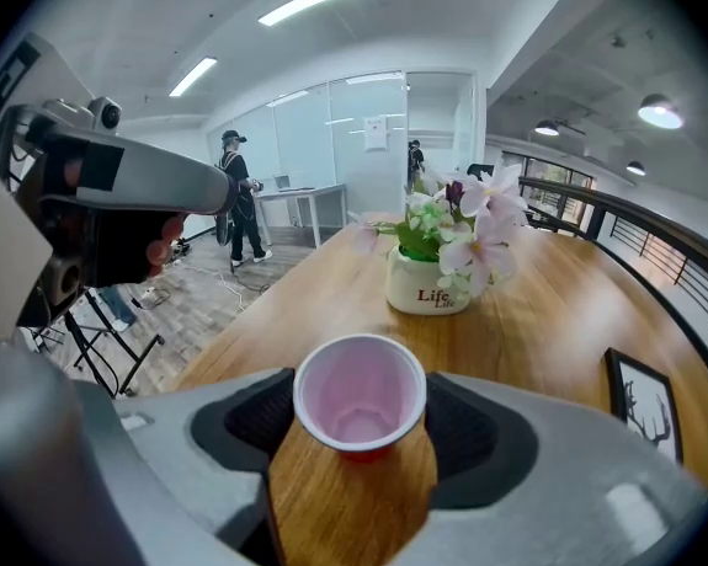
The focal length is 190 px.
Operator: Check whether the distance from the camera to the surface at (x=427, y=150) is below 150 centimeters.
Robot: No
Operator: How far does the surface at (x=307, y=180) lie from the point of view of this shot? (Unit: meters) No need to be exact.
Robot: 2.90 meters
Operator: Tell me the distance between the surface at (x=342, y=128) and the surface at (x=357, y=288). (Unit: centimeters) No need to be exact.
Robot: 302 centimeters
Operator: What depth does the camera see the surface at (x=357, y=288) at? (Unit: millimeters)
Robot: 309 millimeters
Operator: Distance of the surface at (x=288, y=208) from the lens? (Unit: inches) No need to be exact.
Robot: 130 inches
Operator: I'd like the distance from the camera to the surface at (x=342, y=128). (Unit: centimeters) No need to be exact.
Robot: 227 centimeters
